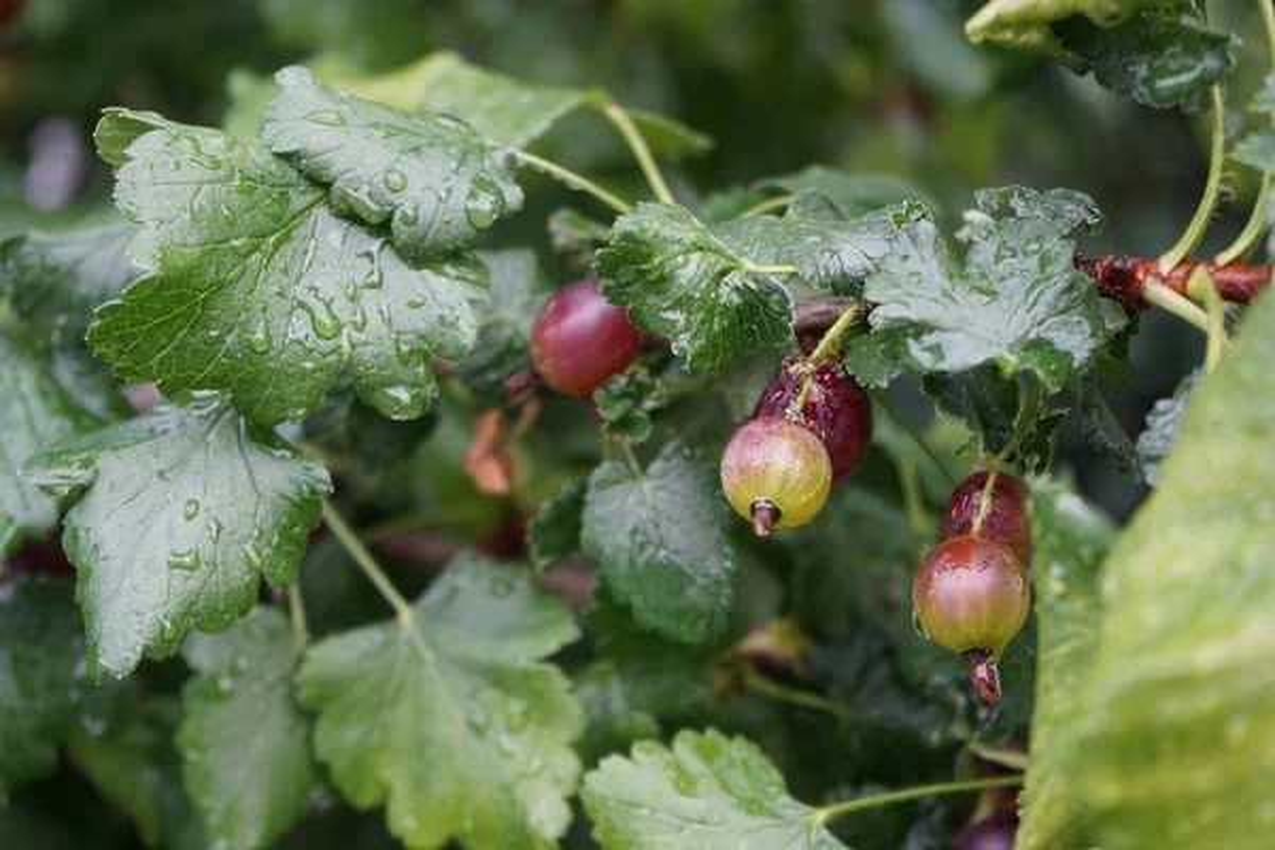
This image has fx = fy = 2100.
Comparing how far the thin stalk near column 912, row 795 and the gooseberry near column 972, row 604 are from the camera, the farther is the thin stalk.
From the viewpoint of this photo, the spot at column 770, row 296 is two hundred forty millimetres away.
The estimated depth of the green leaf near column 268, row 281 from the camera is two hundred fifty millimetres.
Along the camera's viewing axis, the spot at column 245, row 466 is two hundred sixty millimetres out.
